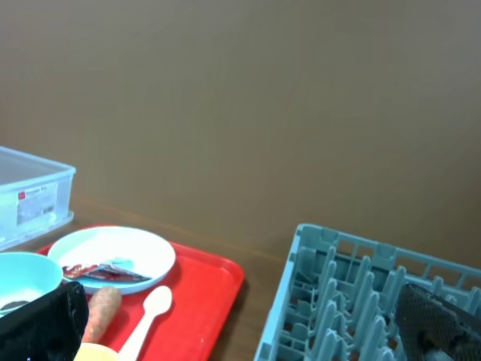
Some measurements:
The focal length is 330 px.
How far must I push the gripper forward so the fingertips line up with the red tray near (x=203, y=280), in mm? About 333 mm along the axis.
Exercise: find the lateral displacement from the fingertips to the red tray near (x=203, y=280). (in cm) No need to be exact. Maybe 6 cm left.
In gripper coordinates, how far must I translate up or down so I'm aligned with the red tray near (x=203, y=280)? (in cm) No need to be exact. The gripper should go 29 cm down.
